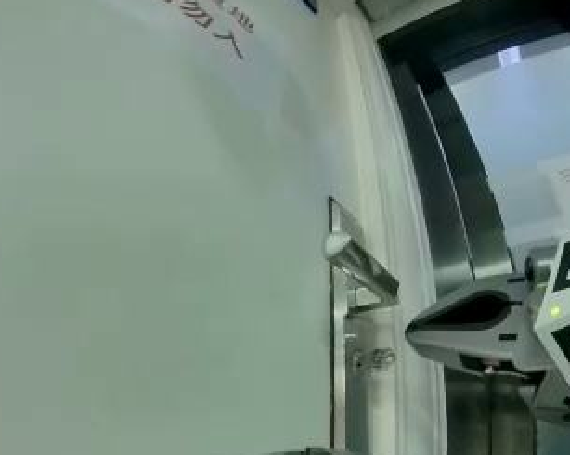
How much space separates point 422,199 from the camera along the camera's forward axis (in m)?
0.706

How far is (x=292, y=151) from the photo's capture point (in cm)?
33.1

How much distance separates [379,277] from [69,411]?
0.239 metres

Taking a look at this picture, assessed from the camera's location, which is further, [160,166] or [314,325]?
[314,325]

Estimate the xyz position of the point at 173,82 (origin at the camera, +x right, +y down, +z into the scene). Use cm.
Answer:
(-8.9, -12.3, 22.7)

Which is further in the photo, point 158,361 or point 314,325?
point 314,325

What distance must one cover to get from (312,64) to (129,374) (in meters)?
0.529

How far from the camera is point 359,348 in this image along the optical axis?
27.7 cm

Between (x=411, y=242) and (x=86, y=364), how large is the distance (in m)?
0.440

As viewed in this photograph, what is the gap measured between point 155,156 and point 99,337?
122mm

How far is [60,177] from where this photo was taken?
5.36 inches

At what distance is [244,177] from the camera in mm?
253

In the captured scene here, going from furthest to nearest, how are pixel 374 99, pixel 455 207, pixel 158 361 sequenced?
pixel 455 207 > pixel 374 99 > pixel 158 361

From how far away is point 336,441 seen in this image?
0.683ft

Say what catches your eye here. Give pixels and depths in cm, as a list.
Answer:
- handle [359, 266]: 21.5 cm

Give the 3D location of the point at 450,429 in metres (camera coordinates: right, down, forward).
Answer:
(0.337, 0.381, 0.402)

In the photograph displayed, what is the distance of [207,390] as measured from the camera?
0.149 meters

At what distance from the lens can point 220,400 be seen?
0.152 m
